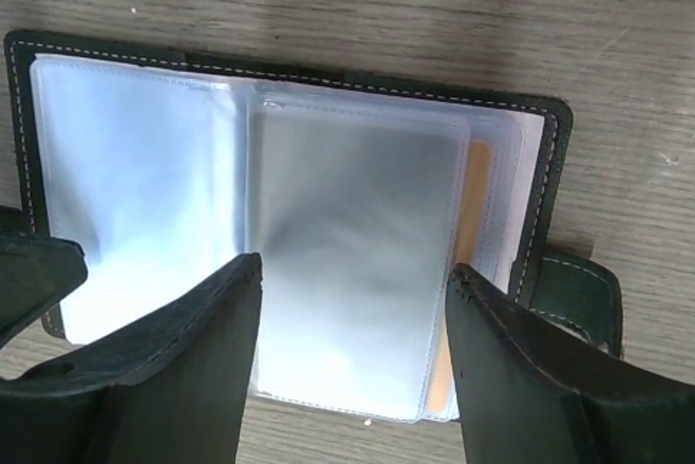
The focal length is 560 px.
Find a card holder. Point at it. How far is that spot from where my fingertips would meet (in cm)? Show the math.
Where the fingertips would meet: at (350, 274), depth ≈ 14.9 cm
Card holder: at (175, 163), depth ≈ 15.7 cm
Ahead = object depth - fingertip depth = 15.7 - 14.9 = 0.8 cm
Right of the fingertips ≈ -4.9 cm
Down from the fingertips ≈ -3.0 cm
Straight-line distance = √(ahead² + right² + down²) = √(0.8² + (-4.9)² + (-3.0)²) = 5.8 cm
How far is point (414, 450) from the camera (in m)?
0.190
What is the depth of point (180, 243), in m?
0.167
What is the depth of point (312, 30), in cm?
14.5
